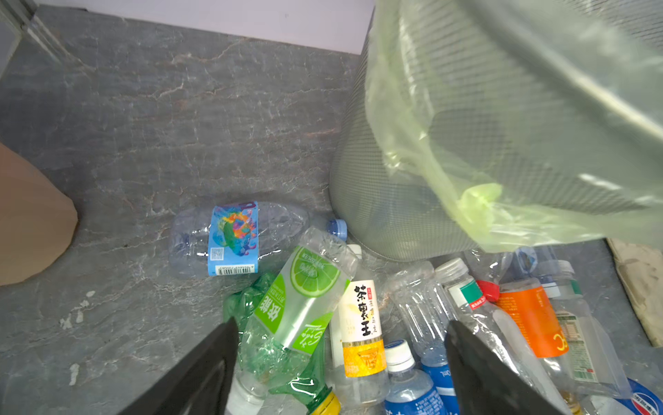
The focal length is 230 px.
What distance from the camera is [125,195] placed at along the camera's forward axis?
11.52 inches

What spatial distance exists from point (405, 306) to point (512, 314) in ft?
0.532

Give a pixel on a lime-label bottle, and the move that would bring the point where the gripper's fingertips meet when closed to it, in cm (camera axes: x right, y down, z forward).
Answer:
[298, 305], offset (-3.2, 3.2, 11.0)

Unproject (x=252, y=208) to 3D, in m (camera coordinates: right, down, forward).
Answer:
(-0.099, 0.005, 0.277)

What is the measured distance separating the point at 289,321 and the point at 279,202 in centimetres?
17.0

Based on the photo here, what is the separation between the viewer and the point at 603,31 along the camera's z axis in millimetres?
65

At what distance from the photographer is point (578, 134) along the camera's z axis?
8.0cm

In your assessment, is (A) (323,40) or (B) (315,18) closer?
(B) (315,18)

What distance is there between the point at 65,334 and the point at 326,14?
54.0cm

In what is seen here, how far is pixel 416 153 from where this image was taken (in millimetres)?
131

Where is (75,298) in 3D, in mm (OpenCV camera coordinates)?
(-277, 94, 248)

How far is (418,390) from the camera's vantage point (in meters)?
0.238

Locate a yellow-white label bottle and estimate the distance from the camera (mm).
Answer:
[362, 323], 246 mm

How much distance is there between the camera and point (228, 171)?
13.13 inches

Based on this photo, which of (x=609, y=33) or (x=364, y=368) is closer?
(x=609, y=33)

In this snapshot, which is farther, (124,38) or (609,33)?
(124,38)

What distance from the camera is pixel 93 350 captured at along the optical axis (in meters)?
0.237

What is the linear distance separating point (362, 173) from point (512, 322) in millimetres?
261

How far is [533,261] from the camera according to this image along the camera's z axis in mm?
364
